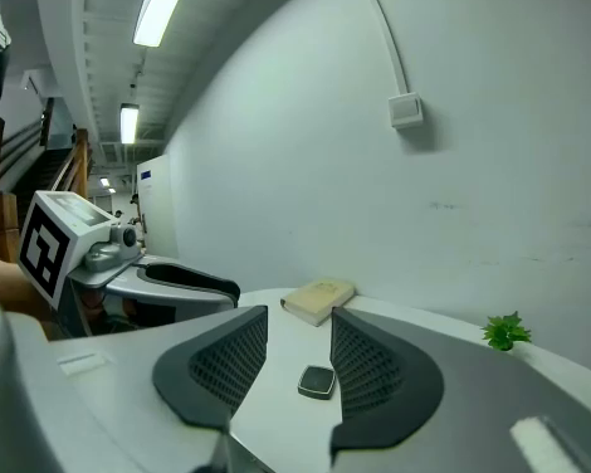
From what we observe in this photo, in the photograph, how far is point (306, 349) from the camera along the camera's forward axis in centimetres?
44.1

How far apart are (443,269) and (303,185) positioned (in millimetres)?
566

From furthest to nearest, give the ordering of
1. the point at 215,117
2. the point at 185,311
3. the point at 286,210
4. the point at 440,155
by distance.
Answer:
the point at 215,117
the point at 286,210
the point at 440,155
the point at 185,311

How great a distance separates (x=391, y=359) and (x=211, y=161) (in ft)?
5.142

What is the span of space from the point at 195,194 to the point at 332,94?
160.2 centimetres

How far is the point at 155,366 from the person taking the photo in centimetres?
4.6

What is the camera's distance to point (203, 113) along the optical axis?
1.363 meters

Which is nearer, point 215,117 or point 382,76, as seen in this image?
point 382,76

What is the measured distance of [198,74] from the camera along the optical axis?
1.387m

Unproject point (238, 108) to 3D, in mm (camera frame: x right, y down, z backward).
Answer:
(-349, -760, -970)

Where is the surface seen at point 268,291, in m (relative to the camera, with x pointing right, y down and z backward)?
(-0.112, 0.227, -0.776)

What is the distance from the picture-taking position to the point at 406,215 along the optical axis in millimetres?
495

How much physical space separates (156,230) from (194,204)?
1.728 metres

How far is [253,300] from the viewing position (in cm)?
70.3

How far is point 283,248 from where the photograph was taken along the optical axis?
90.7 cm

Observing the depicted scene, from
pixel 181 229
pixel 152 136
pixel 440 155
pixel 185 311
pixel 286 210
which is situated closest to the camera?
pixel 185 311

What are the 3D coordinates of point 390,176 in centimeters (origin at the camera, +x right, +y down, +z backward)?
(27.9, -17.2, -50.3)

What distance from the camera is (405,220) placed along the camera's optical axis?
1.642 feet

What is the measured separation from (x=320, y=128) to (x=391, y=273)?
1.841ft

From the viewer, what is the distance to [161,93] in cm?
171.4

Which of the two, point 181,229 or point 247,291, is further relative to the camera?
point 181,229

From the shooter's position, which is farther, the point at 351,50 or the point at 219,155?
the point at 219,155

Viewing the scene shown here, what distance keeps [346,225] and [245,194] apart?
0.650 metres
